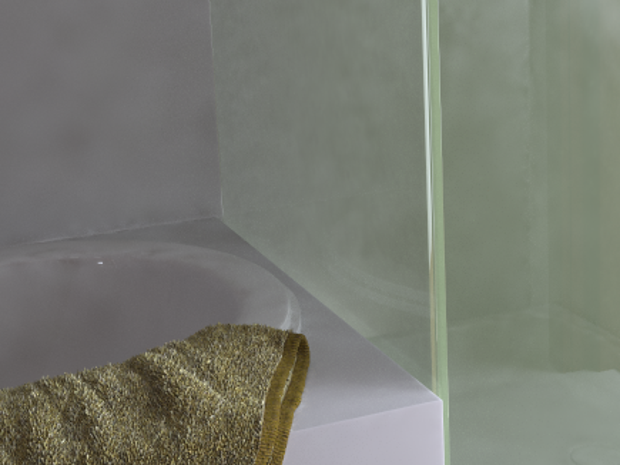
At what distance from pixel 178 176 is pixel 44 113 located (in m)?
0.31

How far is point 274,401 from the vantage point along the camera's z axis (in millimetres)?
1710

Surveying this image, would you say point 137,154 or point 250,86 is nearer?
point 250,86

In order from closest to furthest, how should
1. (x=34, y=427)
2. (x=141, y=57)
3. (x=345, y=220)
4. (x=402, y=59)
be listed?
(x=34, y=427), (x=402, y=59), (x=345, y=220), (x=141, y=57)

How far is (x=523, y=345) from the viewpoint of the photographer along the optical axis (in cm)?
184

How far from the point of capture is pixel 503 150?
1.75 meters

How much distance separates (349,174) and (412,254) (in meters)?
0.23

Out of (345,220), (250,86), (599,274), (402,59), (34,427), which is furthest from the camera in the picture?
(250,86)

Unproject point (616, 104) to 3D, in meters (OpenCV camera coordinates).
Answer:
(0.44, -0.18, 1.79)

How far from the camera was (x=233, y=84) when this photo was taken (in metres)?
2.48

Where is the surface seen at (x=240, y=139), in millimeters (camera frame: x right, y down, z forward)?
(-137, -184, 2483)

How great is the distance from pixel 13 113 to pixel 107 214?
284mm

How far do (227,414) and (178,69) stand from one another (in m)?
1.09

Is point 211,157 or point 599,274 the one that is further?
point 211,157

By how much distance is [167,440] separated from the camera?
161cm

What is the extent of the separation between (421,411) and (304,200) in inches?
22.2

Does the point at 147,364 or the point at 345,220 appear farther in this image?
the point at 345,220

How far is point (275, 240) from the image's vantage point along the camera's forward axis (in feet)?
7.74

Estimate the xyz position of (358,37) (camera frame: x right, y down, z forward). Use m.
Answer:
(0.07, -0.29, 1.85)

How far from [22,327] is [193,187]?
0.48 m

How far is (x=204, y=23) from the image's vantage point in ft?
8.41

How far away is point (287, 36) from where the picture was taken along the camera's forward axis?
214 centimetres

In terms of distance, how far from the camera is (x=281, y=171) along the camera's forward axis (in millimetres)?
2274
